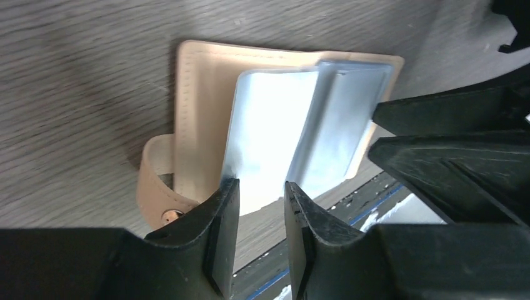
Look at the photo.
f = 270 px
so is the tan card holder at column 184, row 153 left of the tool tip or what yes
